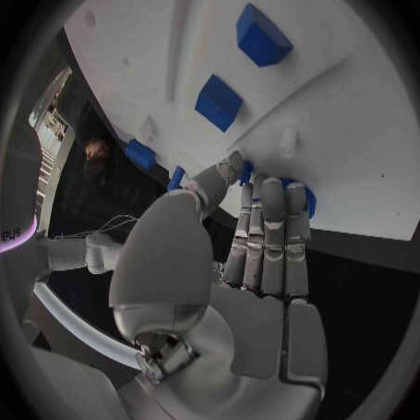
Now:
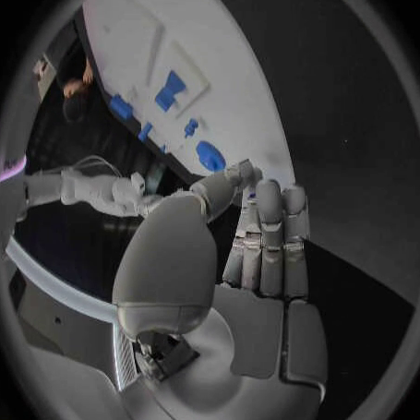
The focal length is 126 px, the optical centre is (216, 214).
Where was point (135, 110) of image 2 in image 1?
[157, 154]
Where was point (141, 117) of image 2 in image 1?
[168, 162]
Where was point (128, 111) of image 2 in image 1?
[150, 157]
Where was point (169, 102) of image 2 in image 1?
[231, 105]
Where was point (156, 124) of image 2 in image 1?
[190, 166]
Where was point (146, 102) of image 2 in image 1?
[172, 135]
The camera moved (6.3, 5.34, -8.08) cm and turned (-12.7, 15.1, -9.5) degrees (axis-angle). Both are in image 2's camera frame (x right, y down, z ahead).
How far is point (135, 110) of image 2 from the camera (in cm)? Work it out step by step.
In image 1: (157, 154)
Lens distortion: too large to triangulate
Estimated depth ≈ 24.7 cm
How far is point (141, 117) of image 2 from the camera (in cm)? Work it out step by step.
In image 1: (168, 162)
Lens distortion: too large to triangulate
Estimated depth ≈ 26.9 cm
